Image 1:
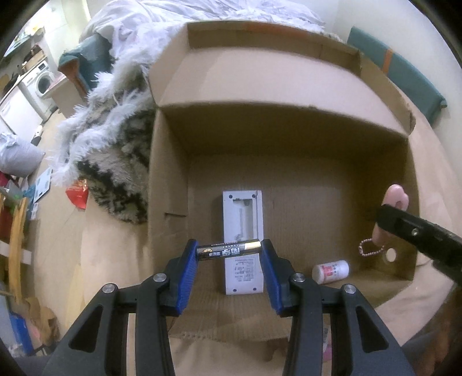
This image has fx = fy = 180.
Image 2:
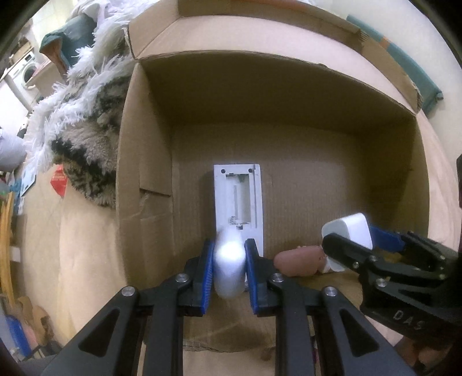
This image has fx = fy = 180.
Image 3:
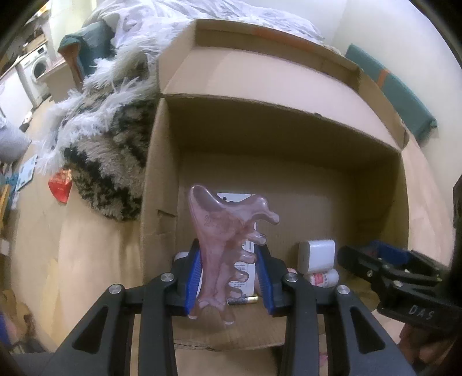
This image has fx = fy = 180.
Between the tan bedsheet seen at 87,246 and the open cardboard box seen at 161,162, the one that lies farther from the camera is the tan bedsheet.
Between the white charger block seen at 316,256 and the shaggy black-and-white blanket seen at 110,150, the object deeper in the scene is the white charger block.
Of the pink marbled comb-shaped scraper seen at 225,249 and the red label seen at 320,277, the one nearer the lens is the pink marbled comb-shaped scraper.
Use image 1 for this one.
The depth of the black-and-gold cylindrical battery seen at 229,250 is 10.9 centimeters.
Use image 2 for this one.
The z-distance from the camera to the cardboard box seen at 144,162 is 10.7 centimeters.
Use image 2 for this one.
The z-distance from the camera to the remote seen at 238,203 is 16.4 centimeters.
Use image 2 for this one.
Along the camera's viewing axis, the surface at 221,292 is 10.4 centimeters out.
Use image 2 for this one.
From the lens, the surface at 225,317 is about 11.3 centimeters away.
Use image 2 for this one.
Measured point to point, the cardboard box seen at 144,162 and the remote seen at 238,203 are 9.0 centimeters apart.
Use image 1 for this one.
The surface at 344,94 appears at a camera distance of 14.1 centimeters.
